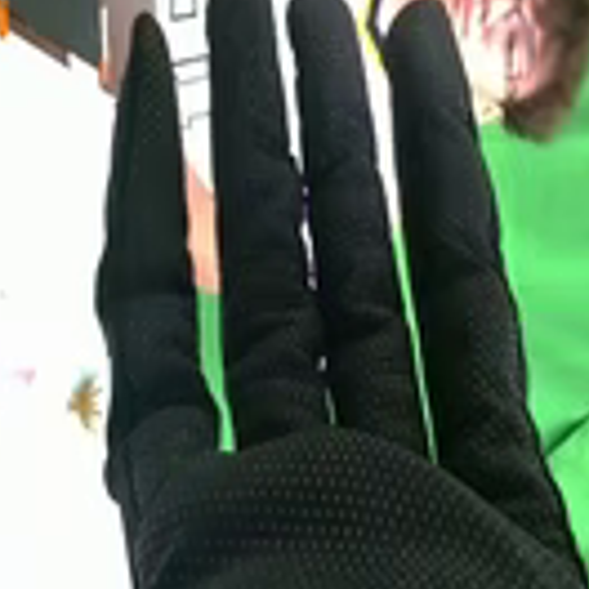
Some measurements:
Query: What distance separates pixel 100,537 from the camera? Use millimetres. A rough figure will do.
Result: 374 mm
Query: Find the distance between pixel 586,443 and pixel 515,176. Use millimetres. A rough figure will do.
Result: 466 mm
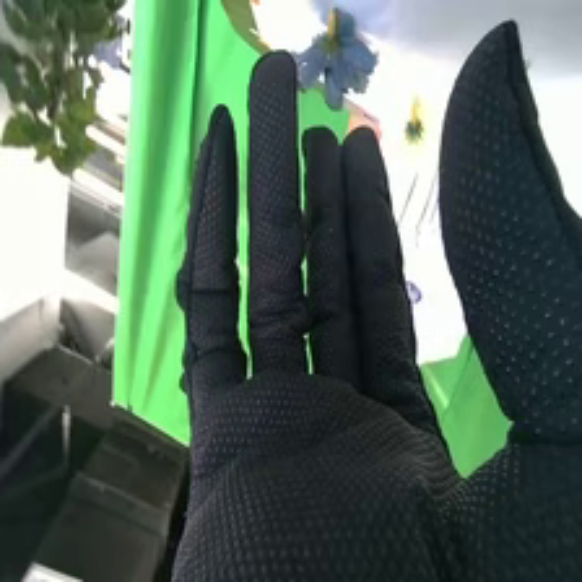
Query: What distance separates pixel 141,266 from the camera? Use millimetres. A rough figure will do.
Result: 1251 mm
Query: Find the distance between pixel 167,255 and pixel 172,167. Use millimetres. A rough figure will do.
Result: 217 mm
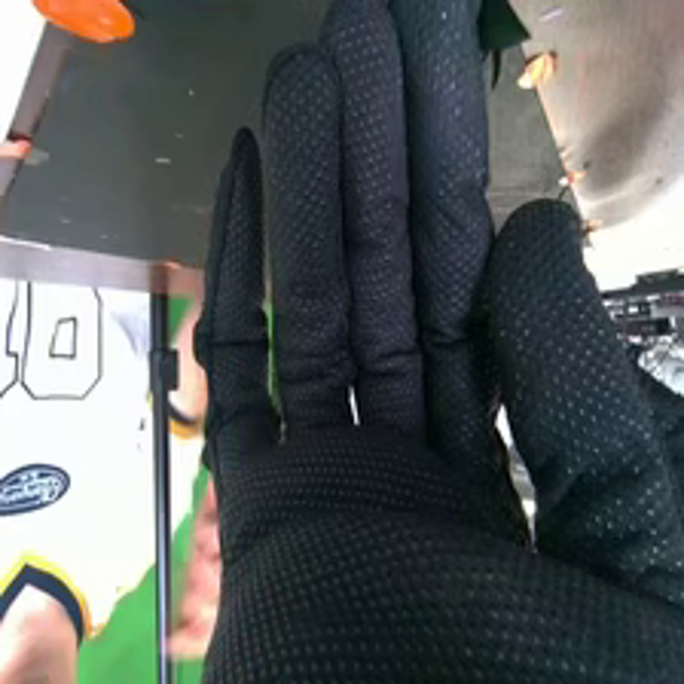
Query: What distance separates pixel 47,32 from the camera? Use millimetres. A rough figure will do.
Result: 98 mm
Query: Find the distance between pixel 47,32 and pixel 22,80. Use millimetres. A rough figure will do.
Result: 23 mm
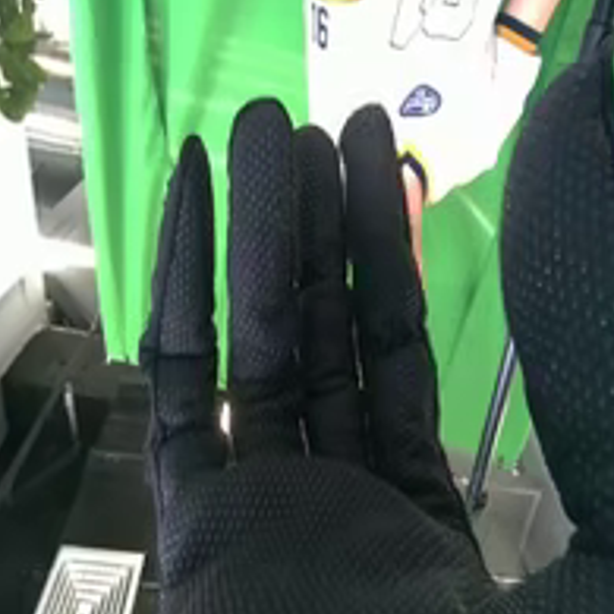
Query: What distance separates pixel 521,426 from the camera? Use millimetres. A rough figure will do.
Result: 1675 mm
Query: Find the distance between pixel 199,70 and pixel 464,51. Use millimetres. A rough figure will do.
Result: 853 mm
